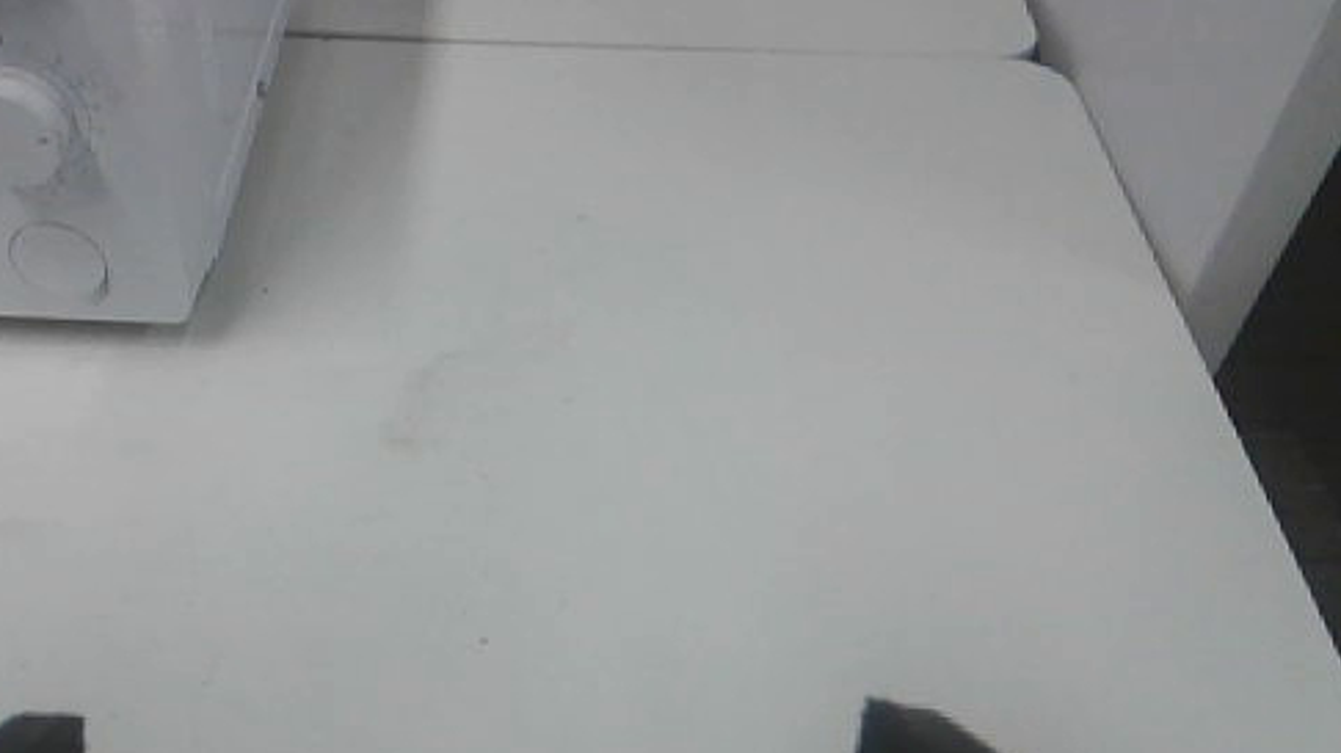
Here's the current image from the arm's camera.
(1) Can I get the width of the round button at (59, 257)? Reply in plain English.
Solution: Around 3.5cm across.
